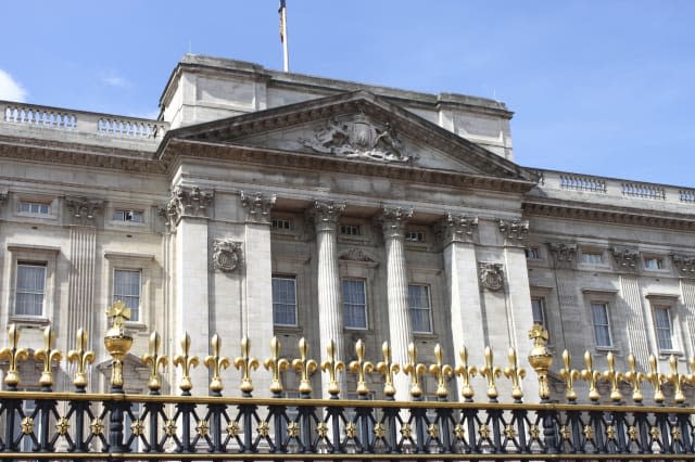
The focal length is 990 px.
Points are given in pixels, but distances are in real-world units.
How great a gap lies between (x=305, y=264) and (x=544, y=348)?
24.3 m

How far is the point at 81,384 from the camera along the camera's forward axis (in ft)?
35.0

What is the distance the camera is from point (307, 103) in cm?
3688

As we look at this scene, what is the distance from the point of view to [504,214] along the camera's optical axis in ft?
130

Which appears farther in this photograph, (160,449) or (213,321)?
(213,321)

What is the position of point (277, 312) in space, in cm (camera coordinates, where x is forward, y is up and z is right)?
(3609, -300, -256)

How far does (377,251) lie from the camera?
3809 centimetres

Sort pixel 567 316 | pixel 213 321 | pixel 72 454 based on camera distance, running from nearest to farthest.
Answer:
pixel 72 454 < pixel 213 321 < pixel 567 316

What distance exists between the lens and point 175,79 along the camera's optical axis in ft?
122

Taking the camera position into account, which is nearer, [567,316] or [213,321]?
[213,321]

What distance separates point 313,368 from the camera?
38.9ft

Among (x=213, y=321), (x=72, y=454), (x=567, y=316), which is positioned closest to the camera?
(x=72, y=454)

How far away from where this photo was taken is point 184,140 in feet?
112

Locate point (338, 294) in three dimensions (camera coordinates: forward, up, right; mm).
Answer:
(35562, -2288, -332)

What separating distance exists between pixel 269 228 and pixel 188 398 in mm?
24608

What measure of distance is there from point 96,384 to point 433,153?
15675 millimetres

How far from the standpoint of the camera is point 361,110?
38.4m

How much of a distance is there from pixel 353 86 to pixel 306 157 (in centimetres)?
491

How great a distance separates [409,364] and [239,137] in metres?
24.6

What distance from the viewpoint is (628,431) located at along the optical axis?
13461 mm

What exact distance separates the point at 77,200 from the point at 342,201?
9539mm

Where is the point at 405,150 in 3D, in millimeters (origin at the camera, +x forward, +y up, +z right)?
(38625, 3165, 2273)

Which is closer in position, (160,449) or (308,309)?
(160,449)
